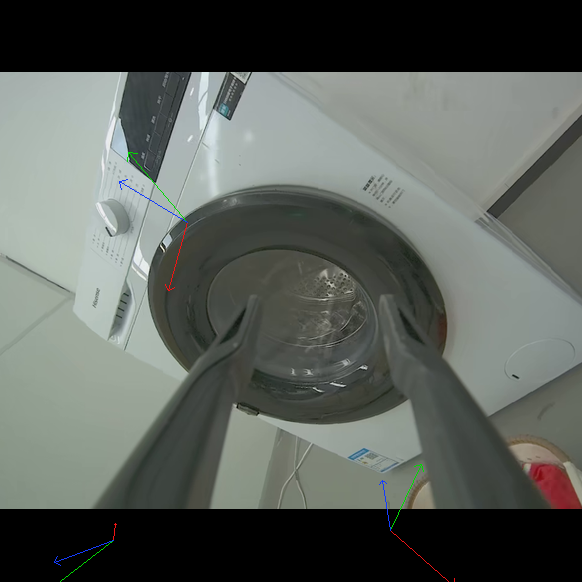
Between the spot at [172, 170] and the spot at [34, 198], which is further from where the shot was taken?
the spot at [34, 198]
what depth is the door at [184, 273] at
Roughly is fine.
48 cm
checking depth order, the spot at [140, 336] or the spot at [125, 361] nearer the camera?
the spot at [140, 336]
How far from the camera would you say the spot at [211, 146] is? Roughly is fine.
39 cm
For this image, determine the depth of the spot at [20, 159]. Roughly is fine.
117 cm
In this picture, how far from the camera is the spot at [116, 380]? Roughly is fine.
121 cm
